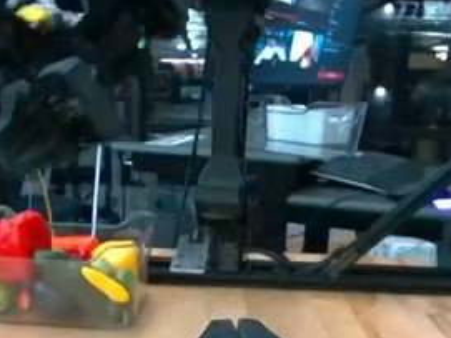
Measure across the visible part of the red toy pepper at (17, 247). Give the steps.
True span ≈ 7.6 cm
Opposite edges: (8, 218), (28, 278)
Span in the image = √((28 - 8)² + (278 - 218)²) = 63 px
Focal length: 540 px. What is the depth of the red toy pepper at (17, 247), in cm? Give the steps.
Distance from the camera = focal length · true span / span in the image = 540 · 7.6 / 63 = 65.1 cm
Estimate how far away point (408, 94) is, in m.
3.541
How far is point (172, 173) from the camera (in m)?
1.224
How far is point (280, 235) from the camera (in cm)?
110.1
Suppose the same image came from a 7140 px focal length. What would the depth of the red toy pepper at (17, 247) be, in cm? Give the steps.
Distance from the camera = focal length · true span / span in the image = 7140 · 7.6 / 63 = 861.3 cm
